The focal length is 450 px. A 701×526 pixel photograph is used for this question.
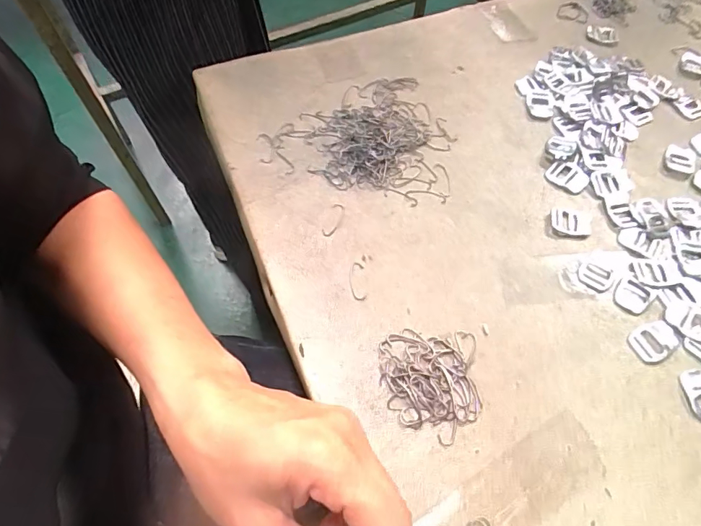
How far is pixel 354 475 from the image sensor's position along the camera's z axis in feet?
0.569

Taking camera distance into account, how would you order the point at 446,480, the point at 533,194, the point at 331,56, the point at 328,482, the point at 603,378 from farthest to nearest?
1. the point at 331,56
2. the point at 533,194
3. the point at 603,378
4. the point at 446,480
5. the point at 328,482

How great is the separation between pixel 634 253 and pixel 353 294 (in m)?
0.265

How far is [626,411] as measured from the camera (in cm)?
34.0

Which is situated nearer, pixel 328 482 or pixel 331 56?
pixel 328 482

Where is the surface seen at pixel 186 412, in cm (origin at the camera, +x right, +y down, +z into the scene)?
(-7.2, 6.6, 19.9)

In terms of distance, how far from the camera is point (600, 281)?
1.293 ft

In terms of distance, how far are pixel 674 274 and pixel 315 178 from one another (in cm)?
34.4

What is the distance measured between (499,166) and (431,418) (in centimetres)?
26.6

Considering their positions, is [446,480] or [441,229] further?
[441,229]

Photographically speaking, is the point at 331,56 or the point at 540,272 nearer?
the point at 540,272

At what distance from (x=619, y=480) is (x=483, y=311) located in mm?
152

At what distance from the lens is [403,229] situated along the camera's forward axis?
0.418 metres

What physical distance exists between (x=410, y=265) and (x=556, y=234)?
0.488 ft

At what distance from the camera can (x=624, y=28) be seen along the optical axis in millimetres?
602

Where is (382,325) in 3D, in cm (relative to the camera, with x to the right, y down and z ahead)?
(2.6, 5.2, 36.9)

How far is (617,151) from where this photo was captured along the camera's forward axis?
0.468 meters

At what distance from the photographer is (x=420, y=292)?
384 mm

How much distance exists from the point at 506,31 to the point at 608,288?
1.251ft

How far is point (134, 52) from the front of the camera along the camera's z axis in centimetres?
55.5

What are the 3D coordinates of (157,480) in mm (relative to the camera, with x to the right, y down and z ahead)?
(-140, 157, 329)

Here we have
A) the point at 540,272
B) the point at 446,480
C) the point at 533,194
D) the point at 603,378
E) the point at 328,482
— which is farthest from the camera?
the point at 533,194

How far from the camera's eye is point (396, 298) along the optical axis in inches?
15.06
